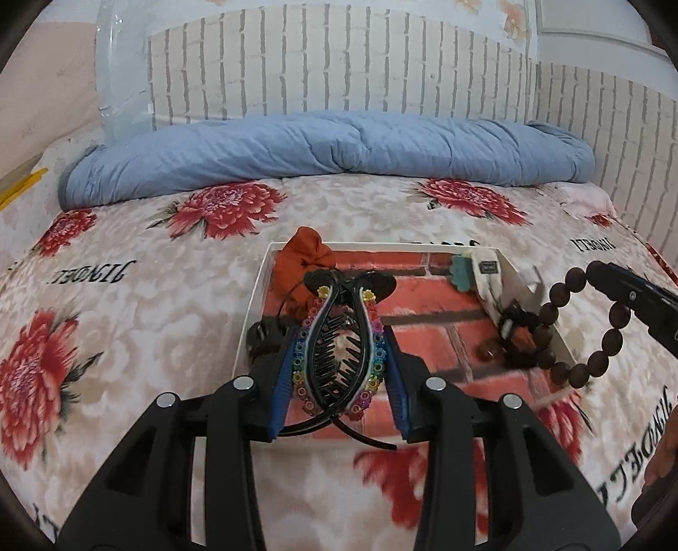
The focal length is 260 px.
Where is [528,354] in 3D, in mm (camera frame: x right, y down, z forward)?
(203, 86, 219)

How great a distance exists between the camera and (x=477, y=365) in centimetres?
22.8

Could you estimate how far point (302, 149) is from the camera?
587 millimetres

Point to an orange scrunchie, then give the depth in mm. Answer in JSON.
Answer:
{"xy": [301, 258], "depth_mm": 282}

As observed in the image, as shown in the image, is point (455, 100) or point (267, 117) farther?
point (455, 100)

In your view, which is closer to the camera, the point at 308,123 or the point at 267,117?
the point at 308,123

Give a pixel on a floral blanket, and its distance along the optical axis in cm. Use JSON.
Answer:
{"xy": [125, 317], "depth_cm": 25.1}

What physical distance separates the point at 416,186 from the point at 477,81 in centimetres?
82.3

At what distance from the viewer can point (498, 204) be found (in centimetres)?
56.3

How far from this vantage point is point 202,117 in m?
0.813

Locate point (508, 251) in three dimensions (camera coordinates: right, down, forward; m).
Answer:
(0.299, -0.040, 0.393)

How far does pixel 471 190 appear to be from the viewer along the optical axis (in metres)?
0.623

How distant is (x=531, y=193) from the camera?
0.681 m

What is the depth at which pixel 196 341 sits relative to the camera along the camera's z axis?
23.7 centimetres

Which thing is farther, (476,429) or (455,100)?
(455,100)

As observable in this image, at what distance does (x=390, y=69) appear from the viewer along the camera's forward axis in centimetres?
80.3

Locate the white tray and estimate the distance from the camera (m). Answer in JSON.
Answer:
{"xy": [253, 308], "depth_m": 0.247}

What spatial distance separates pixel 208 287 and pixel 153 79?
106.0 centimetres

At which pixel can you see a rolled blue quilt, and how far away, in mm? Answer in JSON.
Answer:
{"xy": [329, 147], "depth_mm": 592}

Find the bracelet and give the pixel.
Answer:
(593,365)

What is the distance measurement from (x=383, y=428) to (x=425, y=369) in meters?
0.132

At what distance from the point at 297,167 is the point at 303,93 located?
492 millimetres
